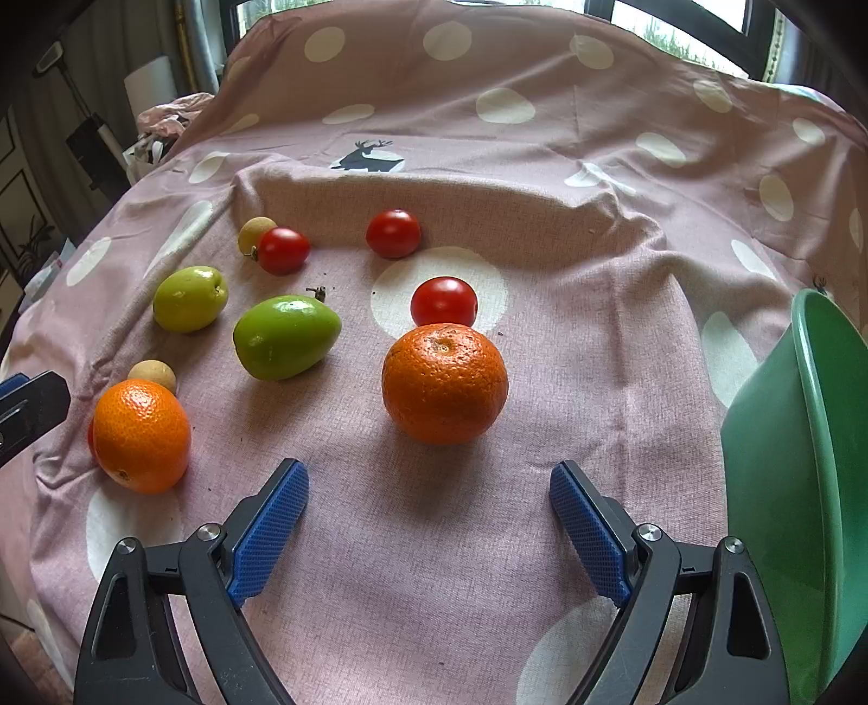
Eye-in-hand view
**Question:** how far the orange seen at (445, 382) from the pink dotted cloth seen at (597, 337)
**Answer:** 8.4 cm

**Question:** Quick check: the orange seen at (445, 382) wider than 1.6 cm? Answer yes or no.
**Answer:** yes

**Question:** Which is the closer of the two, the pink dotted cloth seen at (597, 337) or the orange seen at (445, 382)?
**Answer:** the orange

